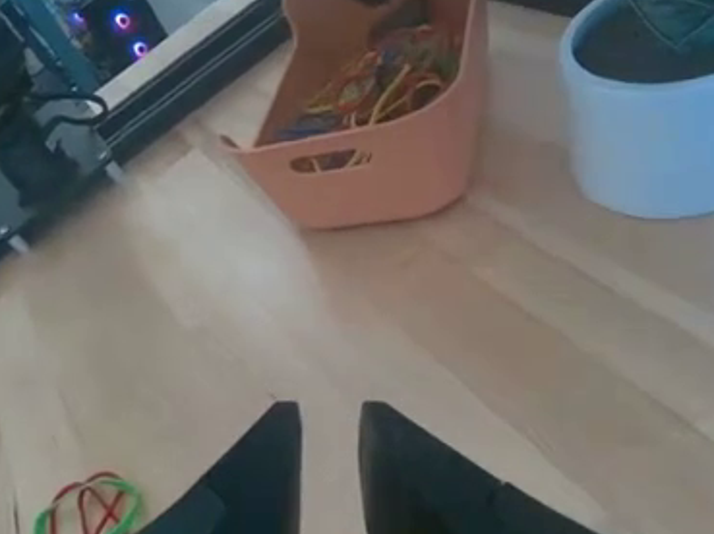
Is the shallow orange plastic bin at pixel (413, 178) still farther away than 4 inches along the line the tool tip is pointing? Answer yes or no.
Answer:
yes
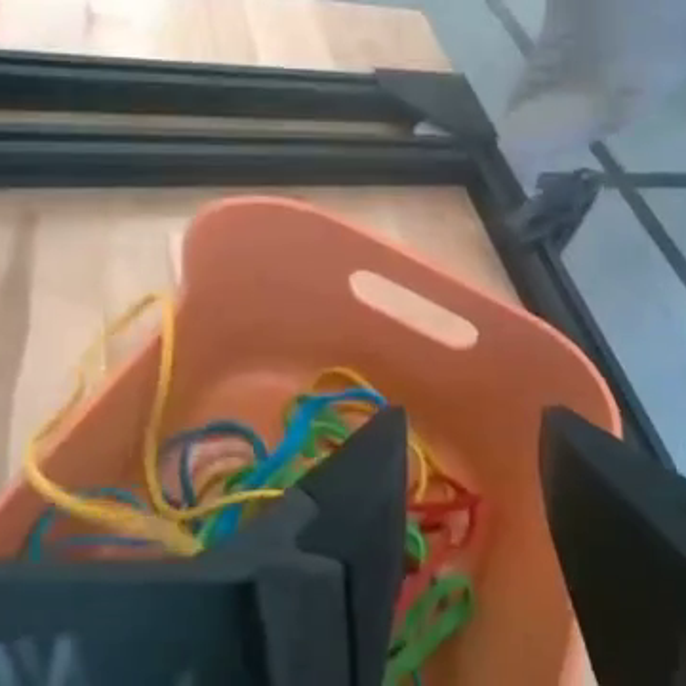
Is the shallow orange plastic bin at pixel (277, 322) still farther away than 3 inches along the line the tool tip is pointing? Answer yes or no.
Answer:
yes
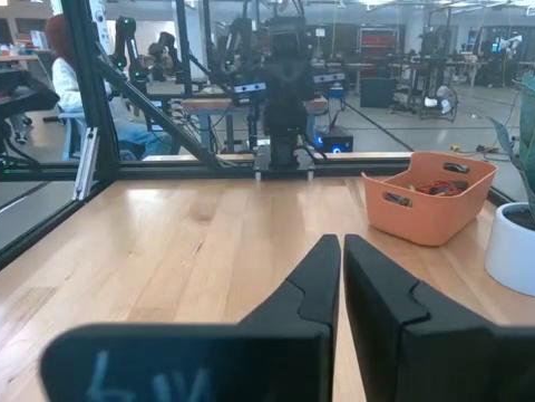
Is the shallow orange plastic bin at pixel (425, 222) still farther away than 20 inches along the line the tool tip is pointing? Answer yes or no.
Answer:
no
